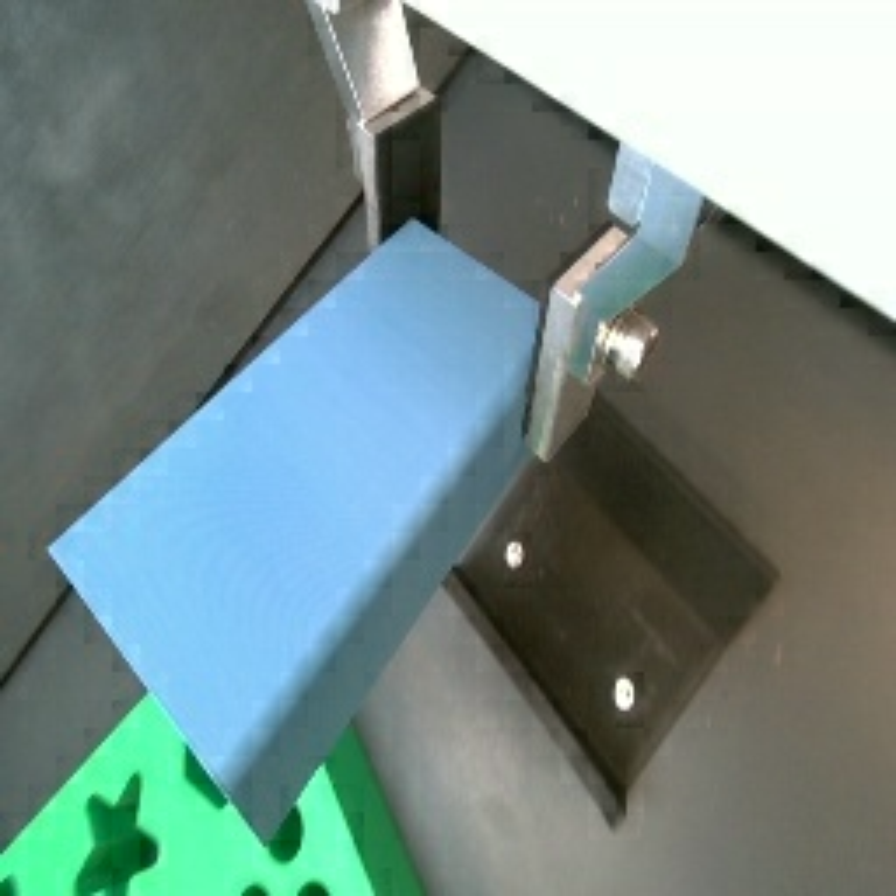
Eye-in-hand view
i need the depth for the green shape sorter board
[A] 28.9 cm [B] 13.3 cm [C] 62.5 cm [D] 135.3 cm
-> [A]
